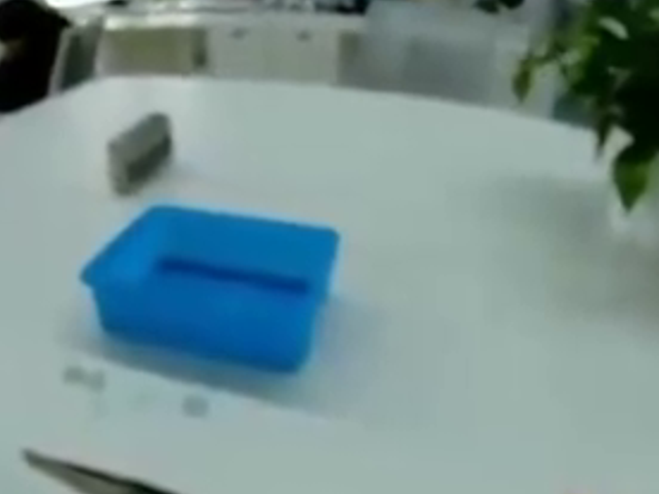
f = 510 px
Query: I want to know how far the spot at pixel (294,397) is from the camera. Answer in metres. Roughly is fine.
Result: 0.32
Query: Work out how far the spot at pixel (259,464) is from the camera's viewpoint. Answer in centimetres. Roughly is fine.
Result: 27
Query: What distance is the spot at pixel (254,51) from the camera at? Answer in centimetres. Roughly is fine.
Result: 264
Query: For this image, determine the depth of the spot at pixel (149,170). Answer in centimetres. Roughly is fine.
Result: 60
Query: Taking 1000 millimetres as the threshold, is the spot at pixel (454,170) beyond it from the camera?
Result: No
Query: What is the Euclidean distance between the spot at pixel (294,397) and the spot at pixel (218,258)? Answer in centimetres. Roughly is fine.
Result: 16
